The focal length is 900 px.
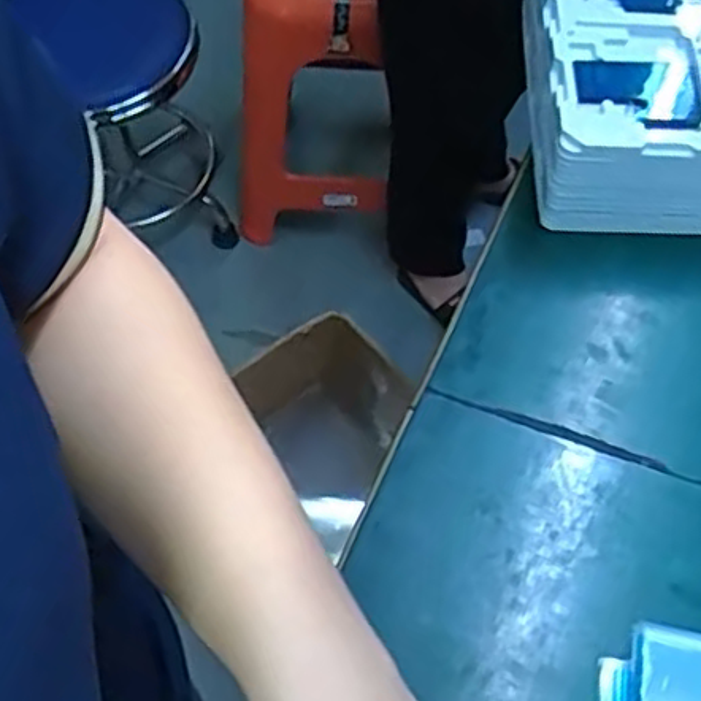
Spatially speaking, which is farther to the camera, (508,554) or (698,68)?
(698,68)

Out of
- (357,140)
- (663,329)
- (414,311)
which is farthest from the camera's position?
(357,140)

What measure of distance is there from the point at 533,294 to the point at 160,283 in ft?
1.274

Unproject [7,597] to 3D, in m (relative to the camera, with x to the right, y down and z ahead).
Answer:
(-0.077, 0.056, 0.206)

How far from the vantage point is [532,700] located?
51.2 cm

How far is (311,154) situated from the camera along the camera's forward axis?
1774 mm

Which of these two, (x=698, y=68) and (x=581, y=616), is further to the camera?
(x=698, y=68)

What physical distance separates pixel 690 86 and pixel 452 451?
0.327 metres

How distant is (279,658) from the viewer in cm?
27.3

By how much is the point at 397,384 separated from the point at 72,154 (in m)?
0.766

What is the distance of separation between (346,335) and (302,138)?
2.604ft

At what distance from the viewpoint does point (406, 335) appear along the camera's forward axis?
1509mm

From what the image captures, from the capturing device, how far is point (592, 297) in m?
0.675

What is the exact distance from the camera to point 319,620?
28.4 cm

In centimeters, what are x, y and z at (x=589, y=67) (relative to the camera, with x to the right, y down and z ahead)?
(18.1, -21.4, 67.9)

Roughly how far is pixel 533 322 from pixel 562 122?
14.8cm

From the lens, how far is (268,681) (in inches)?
10.69

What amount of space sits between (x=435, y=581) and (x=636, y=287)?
284 millimetres

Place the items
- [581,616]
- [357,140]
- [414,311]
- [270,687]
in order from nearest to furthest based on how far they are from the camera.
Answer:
[270,687]
[581,616]
[414,311]
[357,140]

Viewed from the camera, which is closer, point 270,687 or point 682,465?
point 270,687

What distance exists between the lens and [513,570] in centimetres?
55.6

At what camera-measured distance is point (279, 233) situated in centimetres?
155.7

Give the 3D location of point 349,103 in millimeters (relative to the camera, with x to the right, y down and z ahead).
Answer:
(1, -452, 1671)
